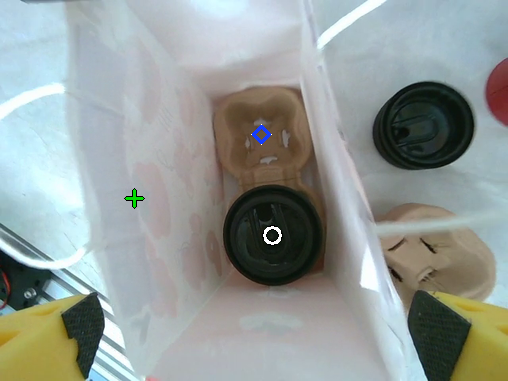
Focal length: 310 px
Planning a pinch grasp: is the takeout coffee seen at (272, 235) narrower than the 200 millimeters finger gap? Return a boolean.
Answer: True
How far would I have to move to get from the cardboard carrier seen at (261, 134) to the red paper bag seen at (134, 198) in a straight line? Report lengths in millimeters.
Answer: 231 millimeters.
